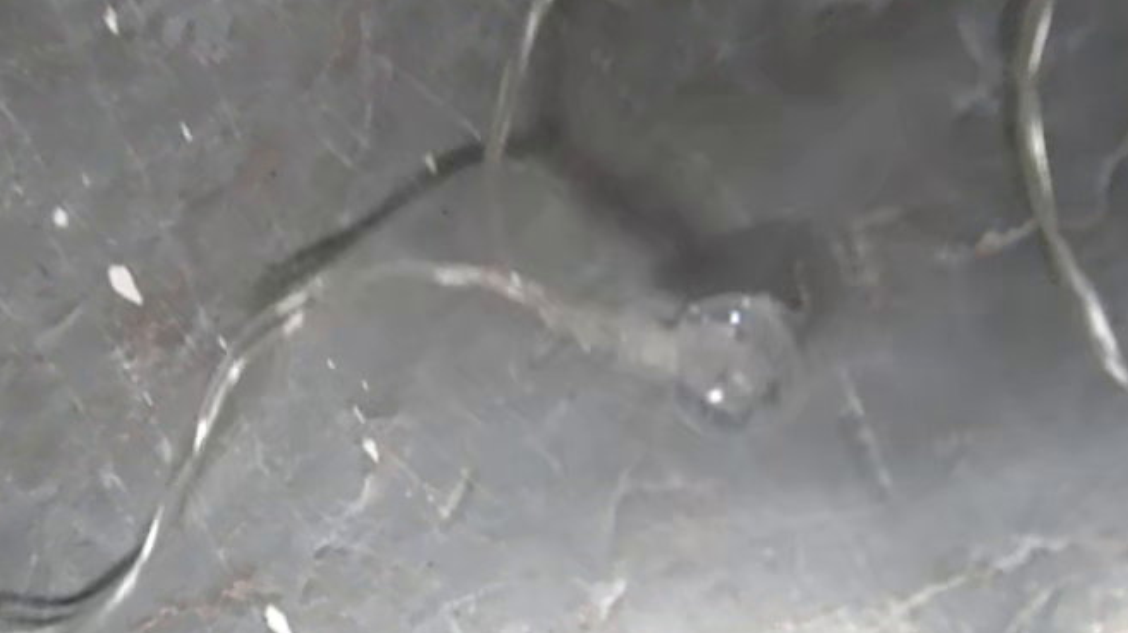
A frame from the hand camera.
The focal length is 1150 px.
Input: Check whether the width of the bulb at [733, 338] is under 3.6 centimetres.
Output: Yes
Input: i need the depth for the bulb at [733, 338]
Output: 15.4 centimetres
